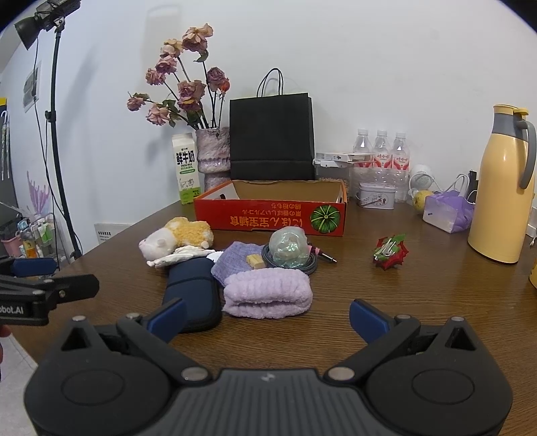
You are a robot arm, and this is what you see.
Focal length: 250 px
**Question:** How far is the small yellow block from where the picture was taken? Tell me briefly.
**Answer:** Somewhere near 381 mm.

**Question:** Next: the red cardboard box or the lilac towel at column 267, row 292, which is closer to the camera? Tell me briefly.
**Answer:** Closer: the lilac towel

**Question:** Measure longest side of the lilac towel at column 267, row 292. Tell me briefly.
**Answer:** Somewhere around 98 mm.

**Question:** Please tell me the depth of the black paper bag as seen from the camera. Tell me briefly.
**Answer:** About 678 mm from the camera.

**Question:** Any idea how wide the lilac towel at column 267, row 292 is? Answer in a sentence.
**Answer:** My estimate is 58 mm.

